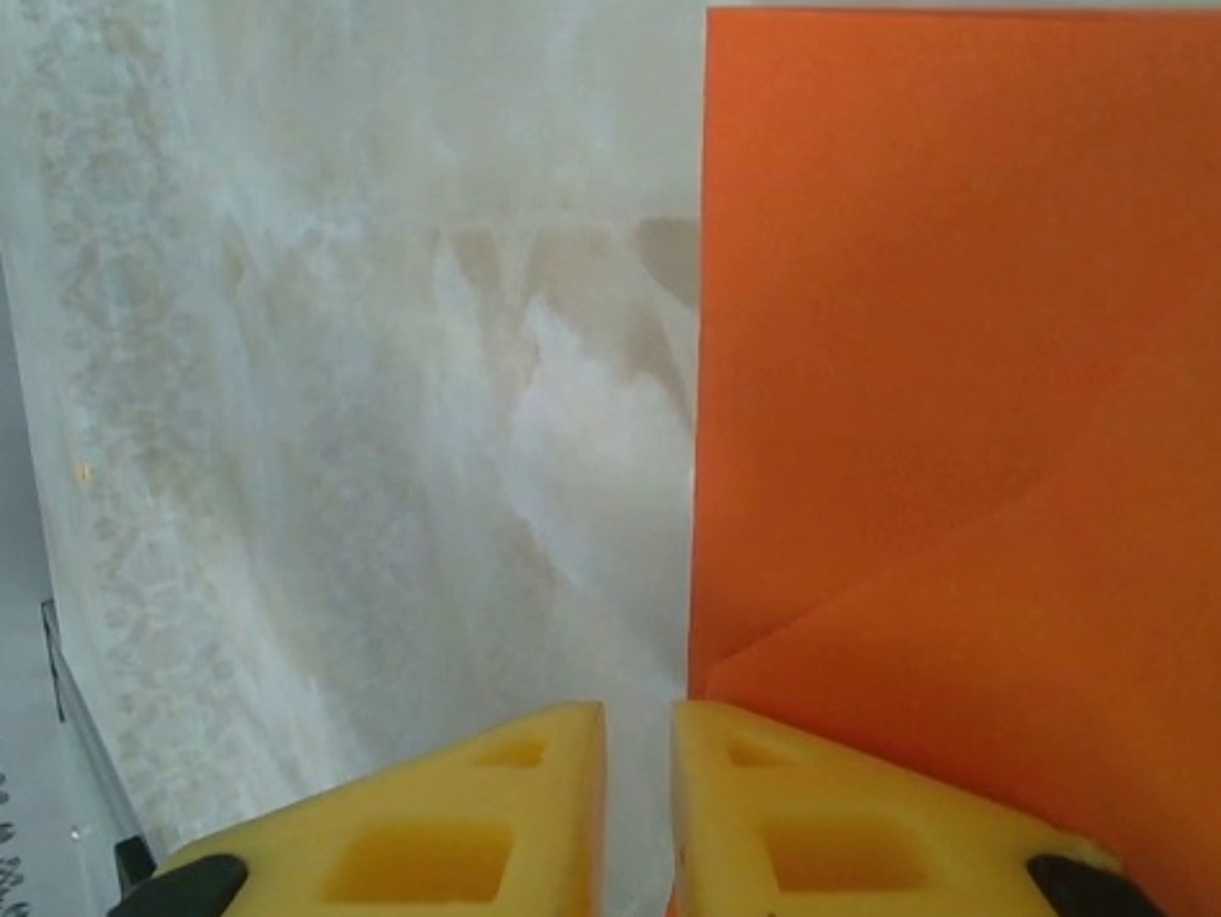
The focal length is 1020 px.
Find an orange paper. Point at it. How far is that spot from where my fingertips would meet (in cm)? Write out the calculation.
Where the fingertips would meet: pixel (643, 748), depth ≈ 9.3 cm
Orange paper: pixel (1080, 529), depth ≈ 6.3 cm
Ahead = object depth − fingertip depth = 6.3 − 9.3 = -3.0 cm
Right of the fingertips ≈ 2.7 cm
Down from the fingertips ≈ -2.5 cm
Total distance = √(ahead² + right² + down²) = √((-3.0)² + 2.7² + (-2.5)²) = 4.7 cm
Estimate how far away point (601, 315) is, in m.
0.103
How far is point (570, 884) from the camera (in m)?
0.063
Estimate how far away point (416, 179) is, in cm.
13.0
